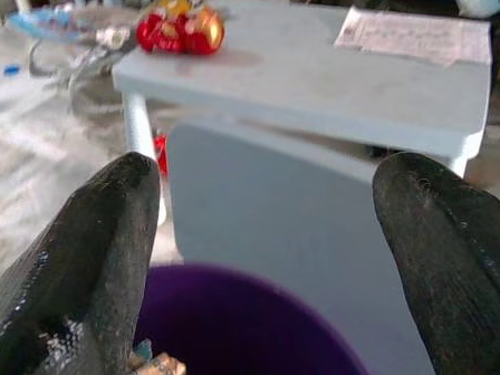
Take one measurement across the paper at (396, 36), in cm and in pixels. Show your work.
True size ≈ 31.1 cm
Opposite edges: (341, 30), (490, 47)
Size in pixels = √((490 - 341)² + (47 - 30)²) = 150 px
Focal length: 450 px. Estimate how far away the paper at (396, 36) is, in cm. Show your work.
Distance from the camera = focal length · true size / size in pixels = 450 · 31.1 / 150 = 93.3 cm
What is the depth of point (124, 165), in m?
0.088
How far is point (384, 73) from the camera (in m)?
0.880
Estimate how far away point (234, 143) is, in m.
0.422
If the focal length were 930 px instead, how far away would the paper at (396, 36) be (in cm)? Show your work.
Distance from the camera = focal length · true size / size in pixels = 930 · 31.1 / 150 = 192.8 cm
